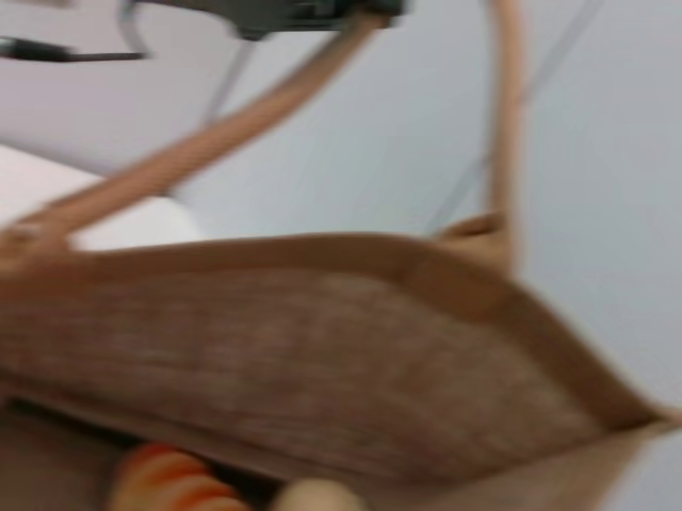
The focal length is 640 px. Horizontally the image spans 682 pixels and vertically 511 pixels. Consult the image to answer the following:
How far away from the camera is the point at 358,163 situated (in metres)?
0.637

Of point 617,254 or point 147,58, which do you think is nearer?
point 617,254

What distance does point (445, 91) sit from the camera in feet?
1.896

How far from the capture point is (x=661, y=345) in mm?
398

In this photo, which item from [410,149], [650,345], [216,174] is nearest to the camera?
[650,345]

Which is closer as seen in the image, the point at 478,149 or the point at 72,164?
the point at 478,149

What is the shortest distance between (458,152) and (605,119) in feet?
0.413

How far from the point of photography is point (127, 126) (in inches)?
31.63

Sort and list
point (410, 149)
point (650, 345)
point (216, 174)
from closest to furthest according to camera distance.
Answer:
1. point (650, 345)
2. point (410, 149)
3. point (216, 174)

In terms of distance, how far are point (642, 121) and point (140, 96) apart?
58.2 centimetres

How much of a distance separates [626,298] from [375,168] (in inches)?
10.81

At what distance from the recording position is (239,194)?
771 millimetres

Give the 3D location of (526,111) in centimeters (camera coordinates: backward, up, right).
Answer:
(-50.6, 11.4, 13.9)

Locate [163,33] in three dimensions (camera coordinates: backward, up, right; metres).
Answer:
(-0.765, 0.263, -0.217)

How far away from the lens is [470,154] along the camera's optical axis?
0.539 meters

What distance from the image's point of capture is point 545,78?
502 mm

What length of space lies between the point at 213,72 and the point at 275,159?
176mm

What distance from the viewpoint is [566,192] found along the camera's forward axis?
0.467 meters

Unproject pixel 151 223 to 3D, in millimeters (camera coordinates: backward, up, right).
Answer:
(-718, 38, -218)

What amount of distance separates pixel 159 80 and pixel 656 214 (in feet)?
1.968

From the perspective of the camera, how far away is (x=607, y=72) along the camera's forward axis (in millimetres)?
467

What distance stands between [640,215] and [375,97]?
0.301 m

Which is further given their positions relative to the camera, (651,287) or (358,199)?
(358,199)
